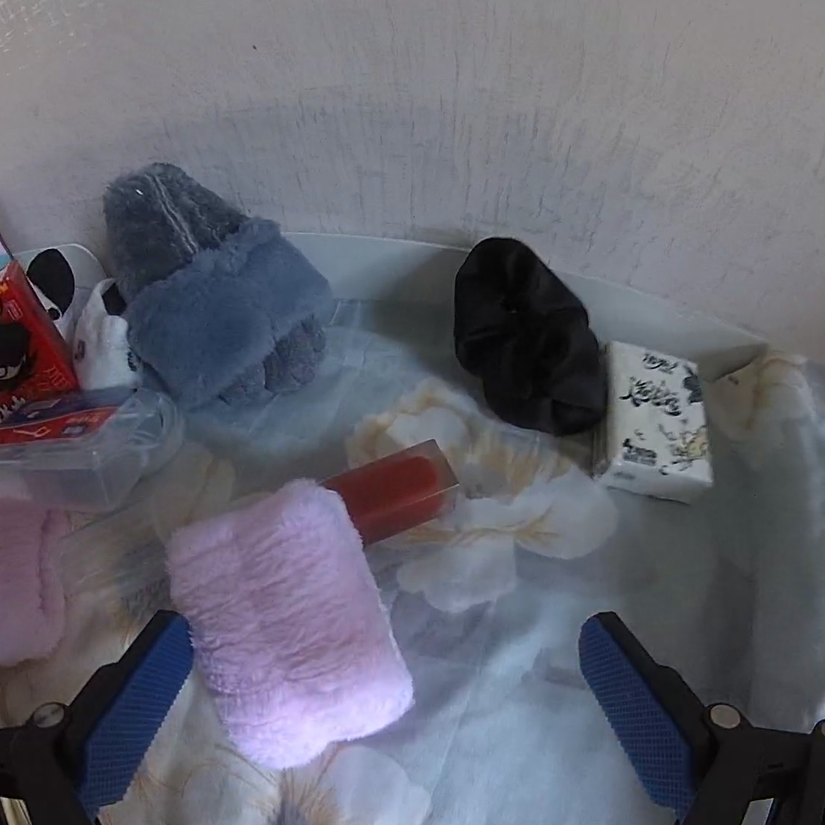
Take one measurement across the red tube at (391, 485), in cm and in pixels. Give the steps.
True size ≈ 2.5 cm
Edges: (381, 459), (409, 530)
Apparent size = √((409 − 381)² + (530 − 459)²) = 76 px
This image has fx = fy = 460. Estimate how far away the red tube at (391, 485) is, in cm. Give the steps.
Distance from the camera = focal length × true size ÷ apparent size = 460 × 2.5 ÷ 76 = 15.1 cm
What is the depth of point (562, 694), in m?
0.125
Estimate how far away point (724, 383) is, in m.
0.164
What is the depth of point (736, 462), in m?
0.154
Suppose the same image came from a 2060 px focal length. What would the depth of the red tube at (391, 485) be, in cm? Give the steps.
Distance from the camera = focal length × true size ÷ apparent size = 2060 × 2.5 ÷ 76 = 67.8 cm
